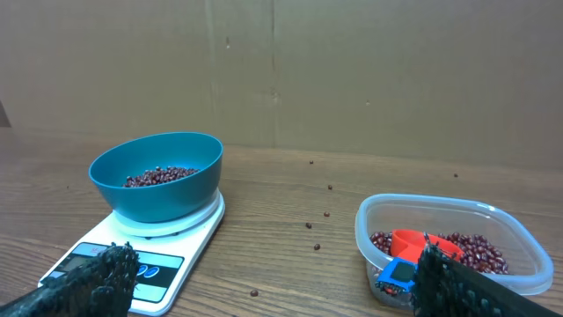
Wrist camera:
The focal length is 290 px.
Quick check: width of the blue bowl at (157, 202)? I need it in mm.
About 138 mm, judging by the image.
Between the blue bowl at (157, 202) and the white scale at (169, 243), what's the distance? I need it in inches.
Best guess: 2.2 in.
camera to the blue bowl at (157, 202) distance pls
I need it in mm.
319 mm.
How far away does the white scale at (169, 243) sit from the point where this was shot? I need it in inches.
Roughly 13.4 in.
